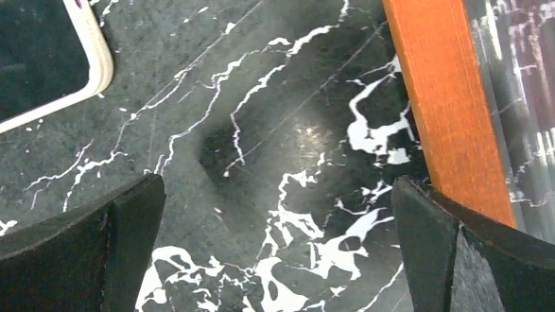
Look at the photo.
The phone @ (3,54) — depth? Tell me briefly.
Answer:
Roughly 17.0 cm from the viewpoint.
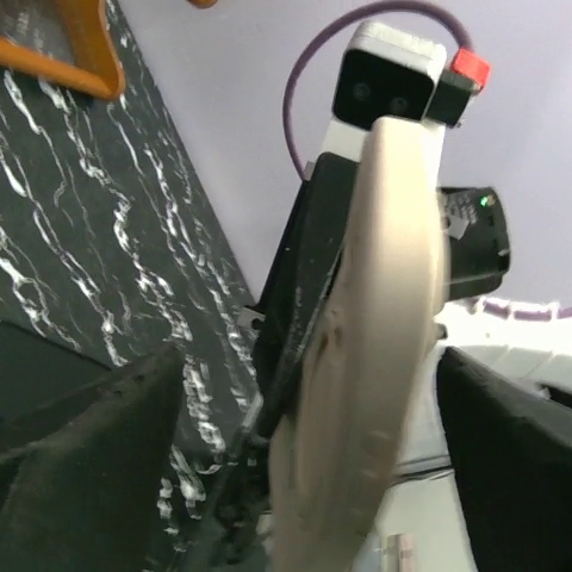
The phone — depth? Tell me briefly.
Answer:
Roughly 34.8 cm from the viewpoint.
